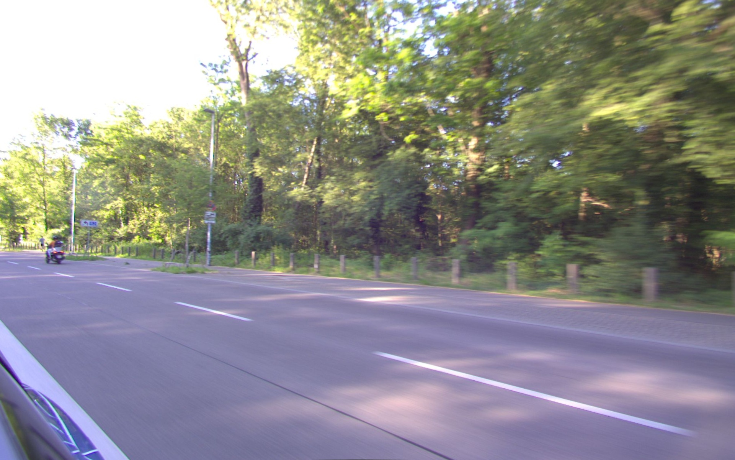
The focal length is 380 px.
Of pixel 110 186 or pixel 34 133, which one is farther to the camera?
pixel 34 133

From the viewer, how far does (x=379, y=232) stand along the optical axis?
2130cm

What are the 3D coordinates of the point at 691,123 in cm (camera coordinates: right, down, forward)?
(739, -229, 857)

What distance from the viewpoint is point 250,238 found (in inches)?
881

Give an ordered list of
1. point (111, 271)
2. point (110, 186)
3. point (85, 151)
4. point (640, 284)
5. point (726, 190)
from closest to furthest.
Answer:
point (640, 284)
point (726, 190)
point (111, 271)
point (110, 186)
point (85, 151)

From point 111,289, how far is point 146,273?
20.6ft

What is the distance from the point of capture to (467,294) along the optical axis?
10.4 m

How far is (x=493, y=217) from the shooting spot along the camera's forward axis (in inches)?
612

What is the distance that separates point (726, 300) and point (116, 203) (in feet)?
155

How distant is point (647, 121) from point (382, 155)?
46.0 ft

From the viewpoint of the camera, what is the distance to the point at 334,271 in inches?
677

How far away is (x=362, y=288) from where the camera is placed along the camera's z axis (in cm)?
1160

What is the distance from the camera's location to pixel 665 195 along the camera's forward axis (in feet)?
35.9

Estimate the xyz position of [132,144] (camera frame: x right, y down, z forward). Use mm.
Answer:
(-26721, -9546, 44476)

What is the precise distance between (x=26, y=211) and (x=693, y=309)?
62372 millimetres

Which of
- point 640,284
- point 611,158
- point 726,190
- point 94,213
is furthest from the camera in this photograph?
point 94,213

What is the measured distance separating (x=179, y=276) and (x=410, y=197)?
994 centimetres

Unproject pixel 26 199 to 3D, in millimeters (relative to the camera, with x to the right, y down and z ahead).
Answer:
(-45493, -3771, 51841)

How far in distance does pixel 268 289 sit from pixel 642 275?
10049 millimetres

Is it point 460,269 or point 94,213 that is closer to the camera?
point 460,269

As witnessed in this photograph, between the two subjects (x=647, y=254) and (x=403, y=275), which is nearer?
(x=647, y=254)

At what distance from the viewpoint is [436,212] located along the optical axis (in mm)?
19402

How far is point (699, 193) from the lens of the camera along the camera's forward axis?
12.9m
